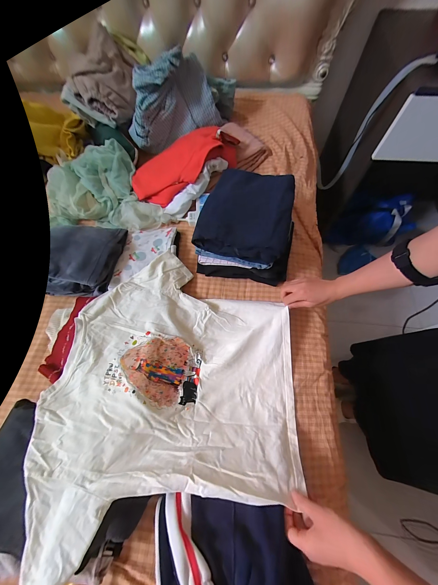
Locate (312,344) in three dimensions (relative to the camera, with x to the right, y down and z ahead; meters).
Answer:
(0.237, 0.130, 0.535)

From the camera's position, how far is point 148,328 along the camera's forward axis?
492 mm

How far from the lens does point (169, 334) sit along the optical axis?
19.54 inches

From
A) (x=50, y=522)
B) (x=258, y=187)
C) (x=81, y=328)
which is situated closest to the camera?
(x=50, y=522)

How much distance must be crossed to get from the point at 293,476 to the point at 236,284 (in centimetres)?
41.9

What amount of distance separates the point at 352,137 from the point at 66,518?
190.1cm

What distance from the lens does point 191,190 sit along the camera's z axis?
662 mm

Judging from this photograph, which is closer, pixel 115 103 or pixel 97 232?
pixel 97 232

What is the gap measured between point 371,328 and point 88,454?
126.9cm

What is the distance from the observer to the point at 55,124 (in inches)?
29.30

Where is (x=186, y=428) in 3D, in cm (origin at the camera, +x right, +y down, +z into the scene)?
(-6.5, 27.2, 42.6)

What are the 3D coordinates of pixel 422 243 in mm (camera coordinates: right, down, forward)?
(307, -73, 320)

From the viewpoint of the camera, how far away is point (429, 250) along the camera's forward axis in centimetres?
31.0

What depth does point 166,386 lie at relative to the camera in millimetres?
449

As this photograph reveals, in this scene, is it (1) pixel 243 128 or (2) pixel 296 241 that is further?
(1) pixel 243 128

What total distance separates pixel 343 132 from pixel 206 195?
113.5cm

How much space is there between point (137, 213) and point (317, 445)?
2.484ft

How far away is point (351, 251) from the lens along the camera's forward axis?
50.30 inches

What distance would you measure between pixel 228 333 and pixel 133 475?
320mm

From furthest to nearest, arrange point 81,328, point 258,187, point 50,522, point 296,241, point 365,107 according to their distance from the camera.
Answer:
point 365,107
point 296,241
point 258,187
point 81,328
point 50,522

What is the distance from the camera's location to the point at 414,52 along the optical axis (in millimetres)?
926

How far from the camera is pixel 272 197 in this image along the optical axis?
52.3 centimetres

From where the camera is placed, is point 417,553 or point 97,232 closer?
point 97,232
